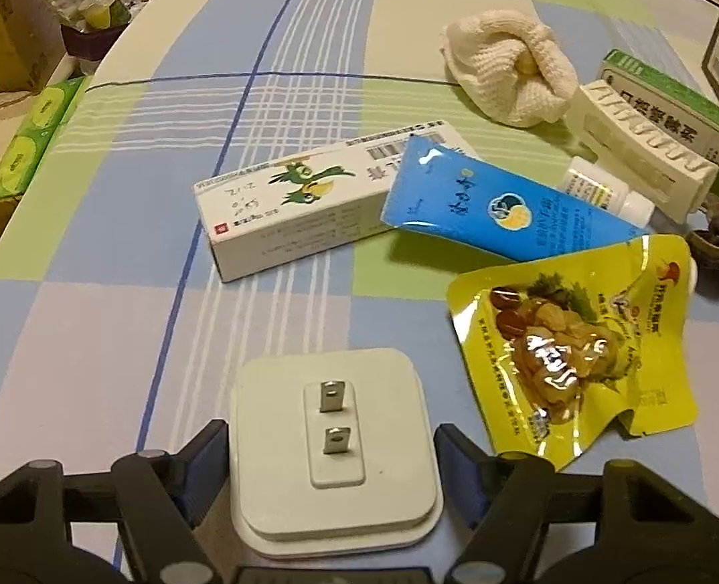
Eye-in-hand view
Prompt: How far back from the lens is the yellow snack pouch at (569, 348)? Reply in plain English.
Response: 168 millimetres or so.

Prompt: Tell me the distance from the viewpoint to the surface at (203, 81). Reply in plain English.
Response: The camera is 298 millimetres from the surface at (203, 81).

Prompt: How far back from the lens is the cream knitted cloth at (509, 67)? Reply in plain English.
Response: Estimated at 246 millimetres.

Prompt: The white plug adapter at (335, 421) or the blue tube at (495, 207), which one's closer? Reply in plain English.
Response: the white plug adapter

Prompt: Let me know the depth of the surface at (162, 125). Reply in plain English.
Response: That's 272 millimetres.

Prompt: Compute the depth of the white medicine box at (308, 207) in camera coordinates. Reply in plain English.
Response: Around 196 millimetres.

